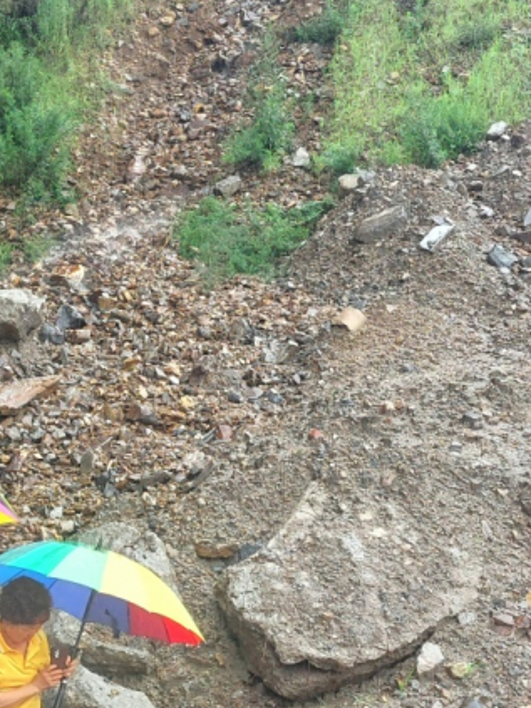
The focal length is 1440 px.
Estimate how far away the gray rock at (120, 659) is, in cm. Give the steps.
Endpoints: (79, 653), (153, 661)
Physical size ≈ 38.5 cm
Size in pixels = √((153 − 79)² + (661 − 653)²) = 74 px
Depth = focal length × physical size ÷ size in pixels = 1440 × 38.5 ÷ 74 = 749.2 cm
